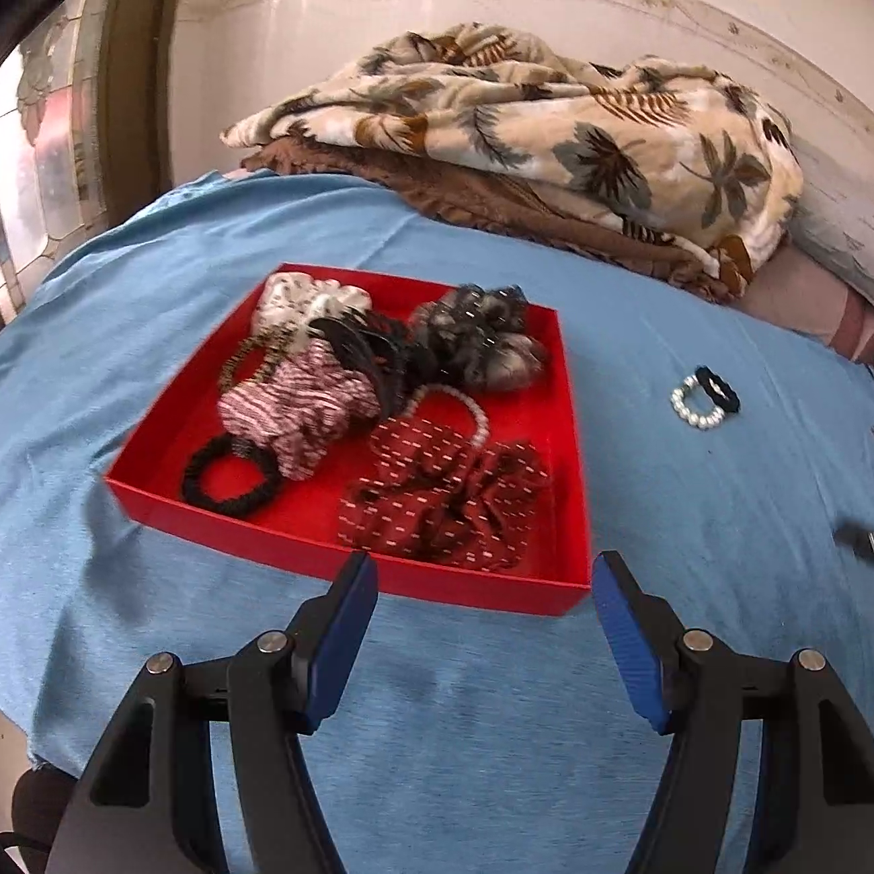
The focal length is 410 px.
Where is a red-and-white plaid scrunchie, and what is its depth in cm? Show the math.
Pixel: (446, 499)
Edge pixels: (376, 458), (534, 512)
Size in pixels = √((534 − 376)² + (512 − 458)²) = 167 px
Actual size ≈ 8.1 cm
Depth = focal length × actual size / size in pixels = 410 × 8.1 / 167 = 19.9 cm
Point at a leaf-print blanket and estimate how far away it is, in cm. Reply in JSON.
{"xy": [655, 150], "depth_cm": 40.4}
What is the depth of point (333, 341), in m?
0.242
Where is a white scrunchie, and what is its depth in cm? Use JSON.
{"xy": [293, 298], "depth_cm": 26.5}
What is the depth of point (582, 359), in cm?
34.3
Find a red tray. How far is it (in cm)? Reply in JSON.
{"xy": [304, 550], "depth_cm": 15.5}
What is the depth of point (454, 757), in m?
0.135
